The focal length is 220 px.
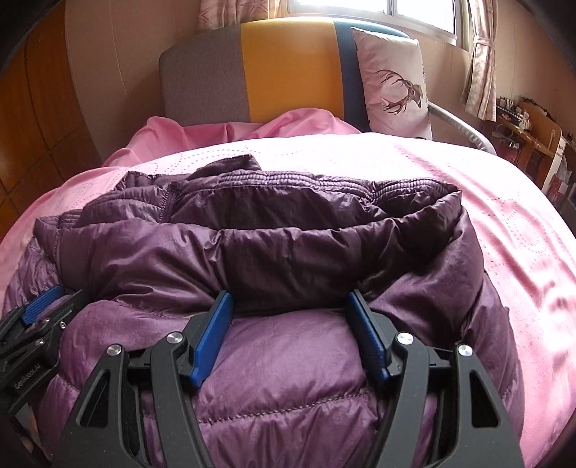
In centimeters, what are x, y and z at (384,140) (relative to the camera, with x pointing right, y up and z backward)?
(15.3, 15.9, -29.9)

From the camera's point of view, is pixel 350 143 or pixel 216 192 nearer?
pixel 216 192

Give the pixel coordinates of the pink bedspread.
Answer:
(504, 216)

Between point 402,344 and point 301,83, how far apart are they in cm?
87.3

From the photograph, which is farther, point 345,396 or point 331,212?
point 331,212

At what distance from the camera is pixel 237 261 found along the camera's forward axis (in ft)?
0.382

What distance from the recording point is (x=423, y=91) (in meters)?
0.581

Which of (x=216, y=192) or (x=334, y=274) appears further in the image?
(x=216, y=192)

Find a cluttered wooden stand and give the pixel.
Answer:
(529, 137)

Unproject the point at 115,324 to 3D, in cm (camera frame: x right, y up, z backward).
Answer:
(-9.5, -4.6, -8.9)

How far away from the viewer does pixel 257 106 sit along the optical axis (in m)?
0.716

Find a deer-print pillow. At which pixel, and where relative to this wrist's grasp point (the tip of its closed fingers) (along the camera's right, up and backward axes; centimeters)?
(392, 83), offset (38.8, 61.9, -45.8)

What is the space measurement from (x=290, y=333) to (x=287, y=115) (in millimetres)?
771

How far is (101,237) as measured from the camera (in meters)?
0.113

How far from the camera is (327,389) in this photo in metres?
0.068

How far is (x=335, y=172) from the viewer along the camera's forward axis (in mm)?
248

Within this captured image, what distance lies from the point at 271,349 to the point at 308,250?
0.053 metres

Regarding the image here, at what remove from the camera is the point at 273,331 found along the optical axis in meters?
0.102

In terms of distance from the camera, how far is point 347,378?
0.236 feet

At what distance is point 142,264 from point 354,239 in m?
0.121
